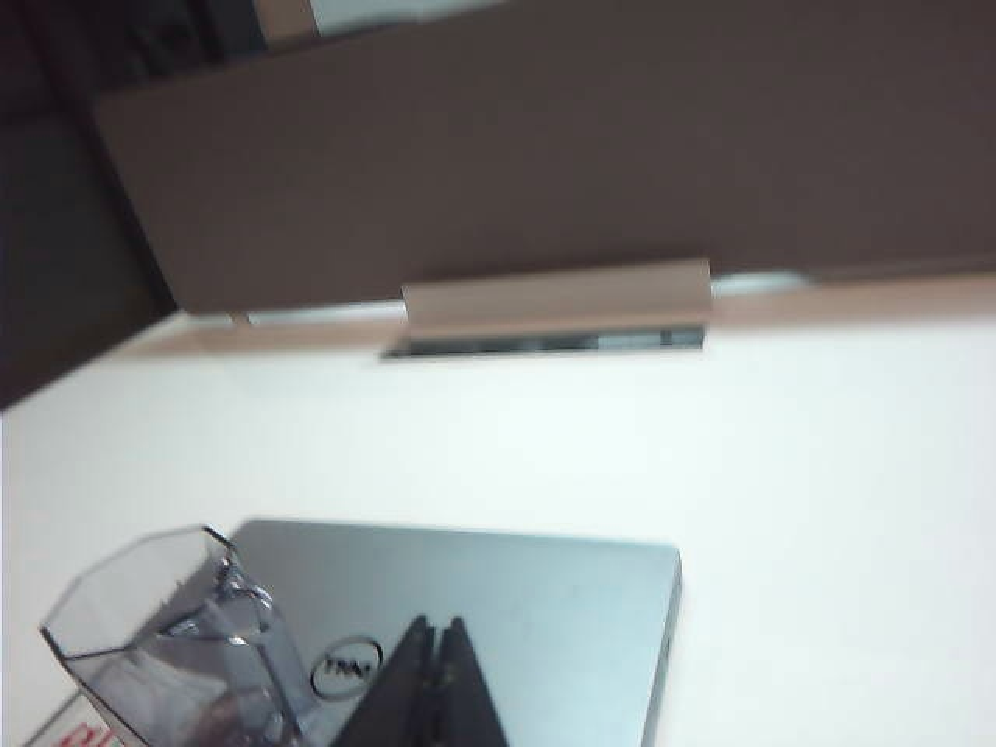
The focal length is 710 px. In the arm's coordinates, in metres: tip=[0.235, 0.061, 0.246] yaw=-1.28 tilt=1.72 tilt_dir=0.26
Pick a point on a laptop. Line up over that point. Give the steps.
Laptop: at (514, 624)
Where the gripper would land: below the picture
Gap right in the picture ~ -0.032 m
Gap up in the picture ~ 0.225 m
Picture right, in the arm's axes = (cos(yaw), sin(yaw)) = (cos(-1.28), sin(-1.28)) = (0.287, -0.958)
Picture up, in the arm's axes = (-sin(yaw), cos(yaw)) = (0.958, 0.287)
Move = gap right * picture right + gap up * picture up = -0.032 * (0.287, -0.958) + 0.225 * (0.958, 0.287) = (0.206, 0.095) m
Target = tip + move = (0.235, 0.061) + (0.206, 0.095) = (0.441, 0.156) m
Distance to move = sqrt(0.206**2 + 0.095**2) = 0.227 m
Lined up before moving (within 0.02 m)? 0.227 >= 0.02, so no
